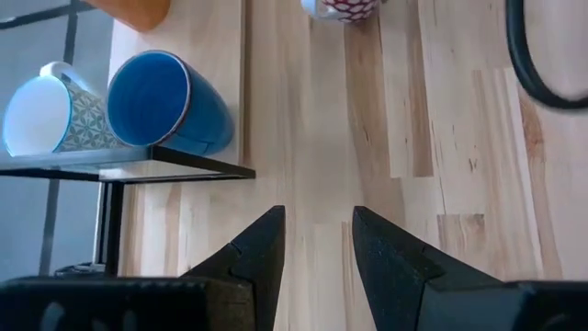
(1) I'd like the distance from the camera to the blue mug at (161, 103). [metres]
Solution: Approximately 0.300 metres
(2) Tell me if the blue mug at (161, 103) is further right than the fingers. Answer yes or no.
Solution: No
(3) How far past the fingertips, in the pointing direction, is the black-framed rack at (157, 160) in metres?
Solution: Approximately 0.094 metres
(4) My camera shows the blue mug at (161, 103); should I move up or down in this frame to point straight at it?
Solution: Up
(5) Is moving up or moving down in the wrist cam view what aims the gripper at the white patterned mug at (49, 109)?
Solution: Up
